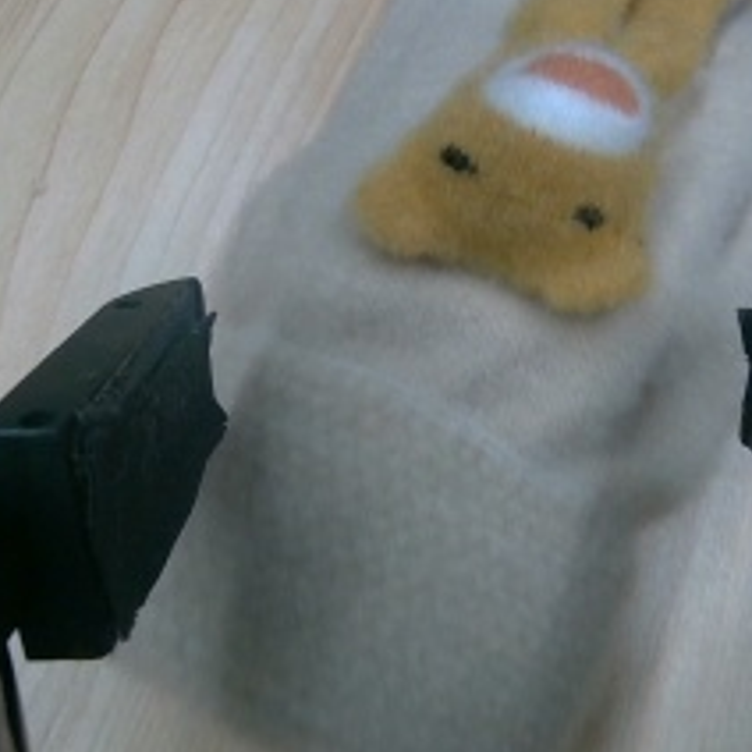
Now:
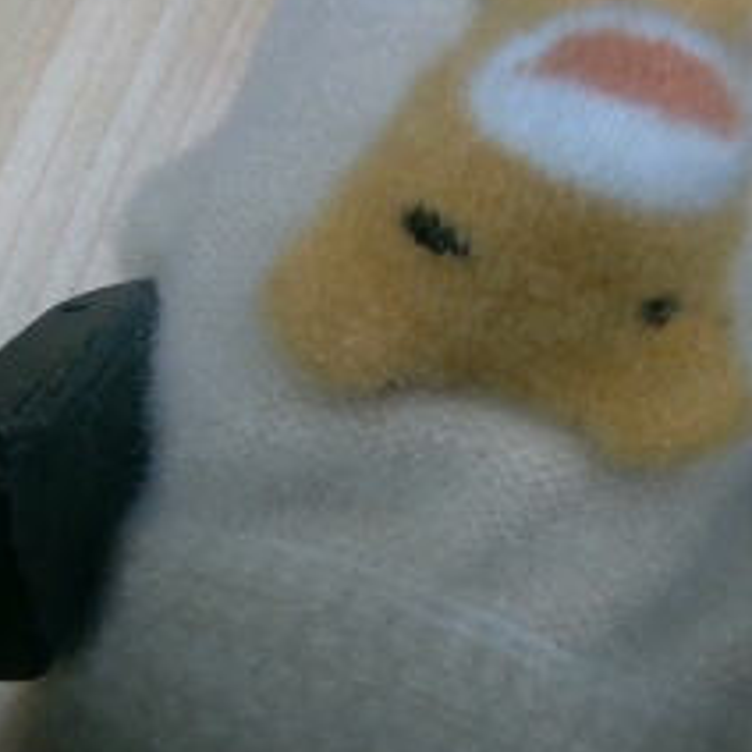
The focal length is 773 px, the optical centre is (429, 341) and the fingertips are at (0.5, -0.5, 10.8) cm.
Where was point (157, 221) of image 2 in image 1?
[281, 188]
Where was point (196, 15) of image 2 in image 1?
[313, 60]
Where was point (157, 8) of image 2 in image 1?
[285, 53]
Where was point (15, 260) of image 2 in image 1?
[181, 224]
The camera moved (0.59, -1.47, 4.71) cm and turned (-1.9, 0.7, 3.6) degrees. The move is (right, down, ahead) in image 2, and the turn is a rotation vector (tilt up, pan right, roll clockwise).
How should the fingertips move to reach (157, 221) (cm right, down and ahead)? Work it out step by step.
Same point in image 1: (281, 188)
Lens distortion: small
Corrected for the turn = (281, 188) rotated by (1.9, -0.7, -3.6) degrees = (260, 171)
Parallax in x = 260 - 157 = 103 px
Pixels from centre = 260 - 429 = -169 px
Depth = (focal length * move right - pixels from centre * move ahead) / parallax = (773 * 0.59 - (-169) * 4.71) / 103 = (456.07 - (-795.99)) / 103 = 1252.06 / 103 = 12.2 cm
Right of the camera = (x - centre x) * depth / focal length = (157 - 429) * 12.2 / 773 = -4.3 cm
Down from the camera = (y - centre y) * depth / focal length = (221 - 341) * 12.2 / 773 = -1.9 cm
From the fingertips = (right, down, depth) - fingertips = (-4.3, -1.9, 12.2) - (0.5, -0.5, 10.8) = (-4.8, -1.4, 1.4) cm
If I closed now, would that point be between the fingertips? no
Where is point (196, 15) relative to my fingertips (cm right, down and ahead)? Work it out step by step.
Same point in image 1: (313, 60)
Lens distortion: small
Corrected for the turn = (313, 60) rotated by (1.9, -0.7, -3.6) degrees = (283, 38)
Parallax in x = 283 - 196 = 87 px
Pixels from centre = 283 - 429 = -146 px
Depth = (focal length * move right - pixels from centre * move ahead) / parallax = (773 * 0.59 - (-146) * 4.71) / 87 = (456.07 - (-687.66)) / 87 = 1143.73 / 87 = 13.1 cm
Right of the camera = (x - centre x) * depth / focal length = (196 - 429) * 13.1 / 773 = -3.9 cm
Down from the camera = (y - centre y) * depth / focal length = (15 - 341) * 13.1 / 773 = -5.5 cm
From the fingertips = (right, down, depth) - fingertips = (-3.9, -5.5, 13.1) - (0.5, -0.5, 10.8) = (-4.4, -5.0, 2.3) cm
If I closed now, would that point be between the fingertips? no
